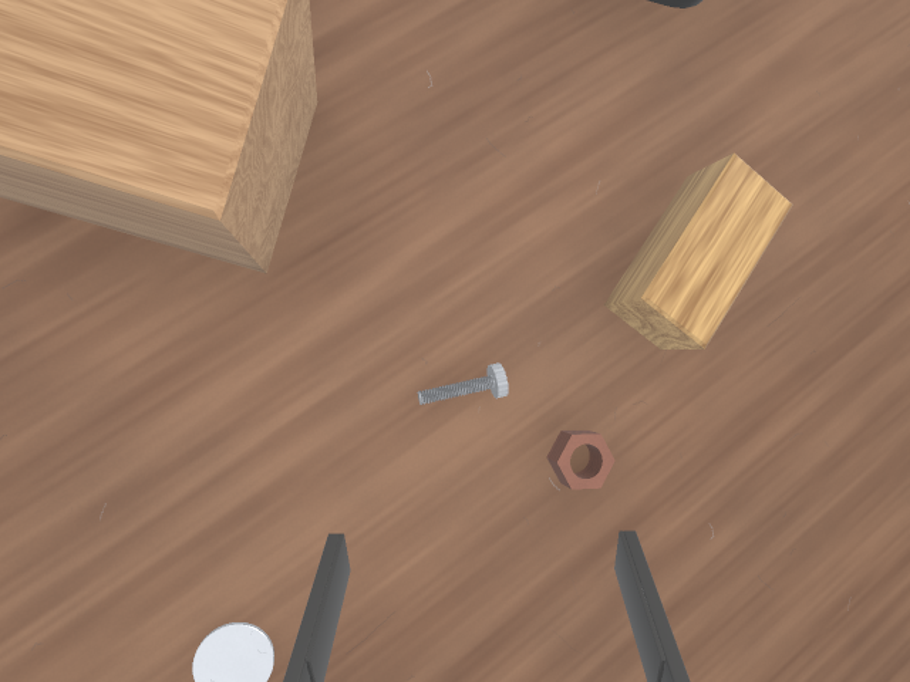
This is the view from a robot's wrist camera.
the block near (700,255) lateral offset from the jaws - 0.075 metres to the right
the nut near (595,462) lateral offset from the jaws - 0.043 metres to the right
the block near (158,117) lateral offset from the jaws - 0.064 metres to the left
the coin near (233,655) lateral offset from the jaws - 0.077 metres to the left
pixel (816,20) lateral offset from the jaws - 0.143 metres to the right
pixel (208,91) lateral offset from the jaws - 0.055 metres to the left
